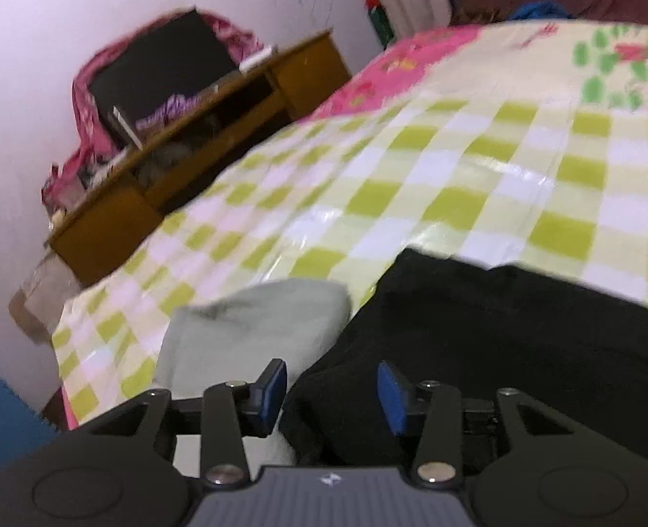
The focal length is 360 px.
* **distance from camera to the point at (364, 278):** 12.9 inches
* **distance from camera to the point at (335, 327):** 11.1 inches
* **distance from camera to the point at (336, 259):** 14.4 inches
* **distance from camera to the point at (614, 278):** 8.0 inches
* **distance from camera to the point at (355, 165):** 18.5 inches
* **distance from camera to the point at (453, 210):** 13.0 inches
